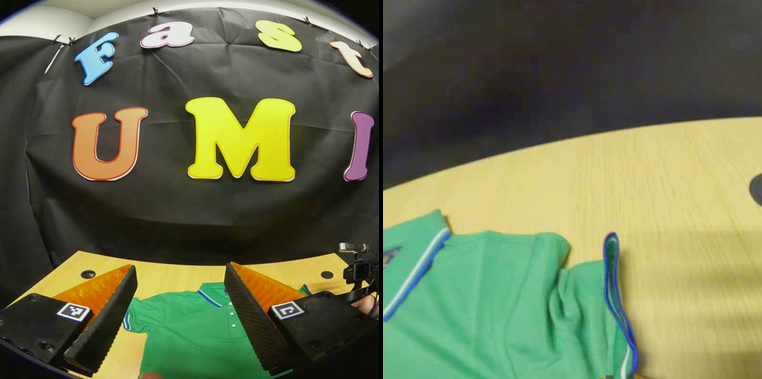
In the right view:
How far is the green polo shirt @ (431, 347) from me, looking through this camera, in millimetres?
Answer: Around 167 mm
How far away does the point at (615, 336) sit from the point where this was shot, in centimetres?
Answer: Around 14.8 cm
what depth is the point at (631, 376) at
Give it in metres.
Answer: Around 0.113 m
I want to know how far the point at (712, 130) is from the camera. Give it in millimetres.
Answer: Around 308 mm
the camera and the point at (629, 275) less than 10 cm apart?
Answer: No
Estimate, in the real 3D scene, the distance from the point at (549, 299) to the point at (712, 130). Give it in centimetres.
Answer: Around 25.9 cm
